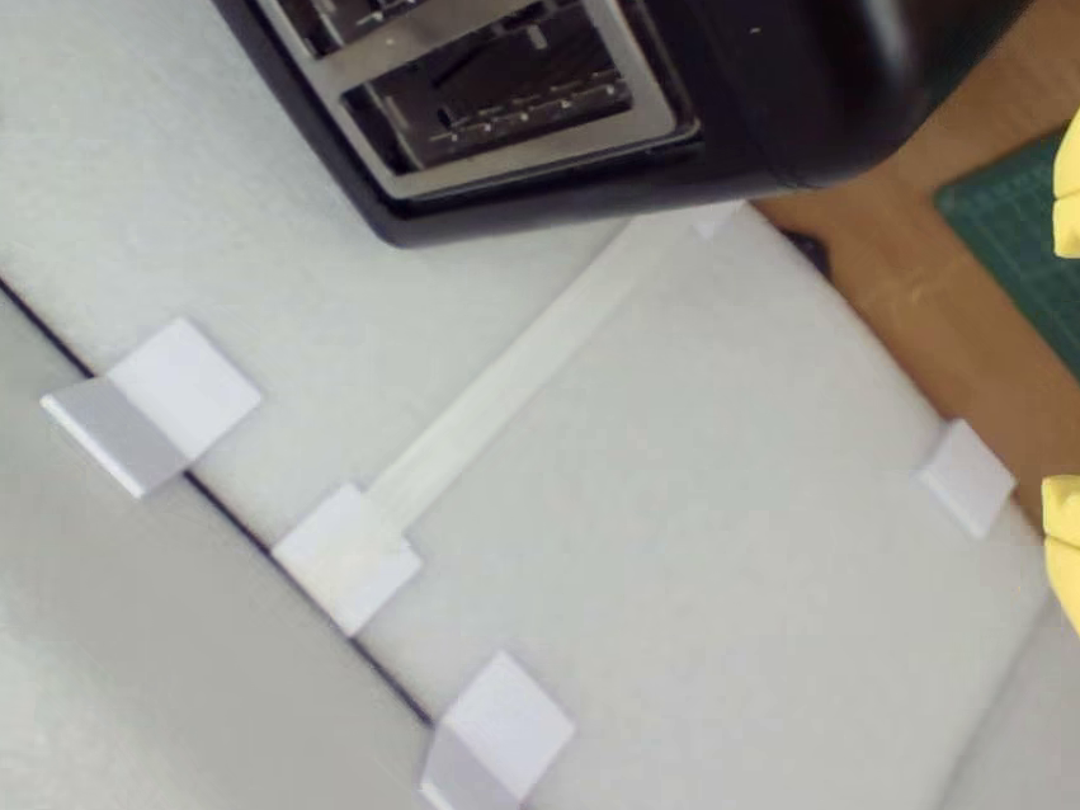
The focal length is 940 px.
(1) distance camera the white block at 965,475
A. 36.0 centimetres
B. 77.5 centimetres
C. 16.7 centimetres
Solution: B
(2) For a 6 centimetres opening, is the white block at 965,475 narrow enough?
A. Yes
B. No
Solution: B
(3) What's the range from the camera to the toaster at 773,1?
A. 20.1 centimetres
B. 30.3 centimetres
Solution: B
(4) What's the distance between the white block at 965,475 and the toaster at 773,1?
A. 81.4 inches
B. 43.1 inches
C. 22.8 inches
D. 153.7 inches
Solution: C
